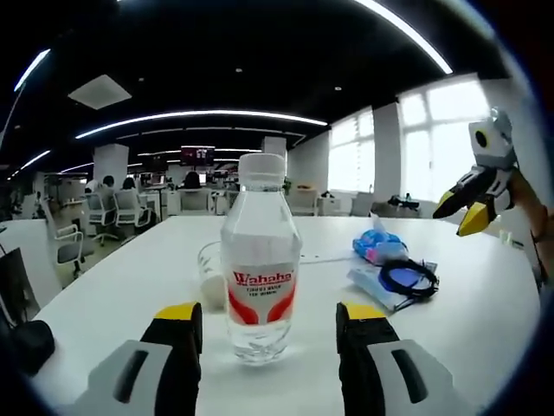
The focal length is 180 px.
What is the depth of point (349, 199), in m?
3.71
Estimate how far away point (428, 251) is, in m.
0.44
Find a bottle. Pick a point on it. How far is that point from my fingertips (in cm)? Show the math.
Where the fingertips would meet: at (270, 289), depth ~ 12.4 cm
Bottle: at (260, 237), depth ~ 10.7 cm
Forward = object depth - fingertip depth = 10.7 - 12.4 = -1.7 cm
Right of the fingertips ~ -0.5 cm
Down from the fingertips ~ -4.0 cm
Total distance = sqrt(forward**2 + right**2 + down**2) = sqrt((-1.7)**2 + (-0.5)**2 + (-4.0)**2) = 4.4 cm
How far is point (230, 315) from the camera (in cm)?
11.9
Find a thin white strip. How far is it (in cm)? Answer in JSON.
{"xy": [206, 112], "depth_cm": 352.2}
